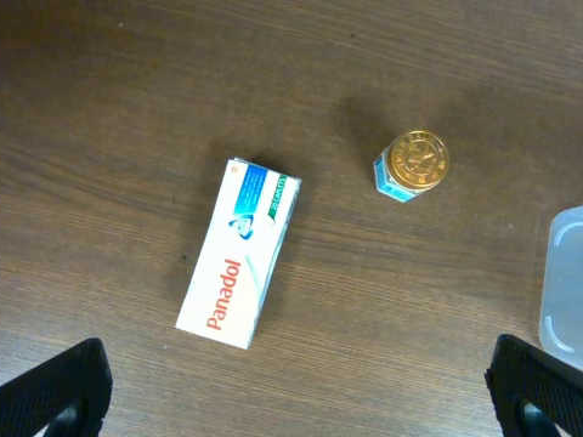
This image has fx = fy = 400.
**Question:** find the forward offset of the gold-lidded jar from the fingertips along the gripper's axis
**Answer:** 17.5 centimeters

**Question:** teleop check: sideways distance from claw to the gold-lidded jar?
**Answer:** right: 7.2 centimeters

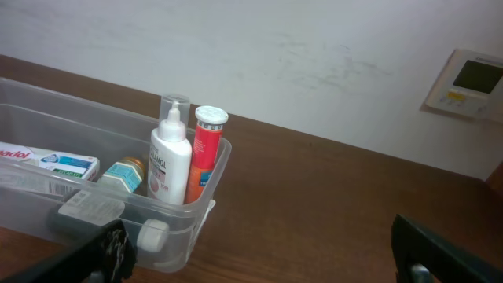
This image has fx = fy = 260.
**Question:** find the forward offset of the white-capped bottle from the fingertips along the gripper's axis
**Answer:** 17.0 centimeters

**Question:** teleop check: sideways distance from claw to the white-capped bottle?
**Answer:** left: 8.4 centimeters

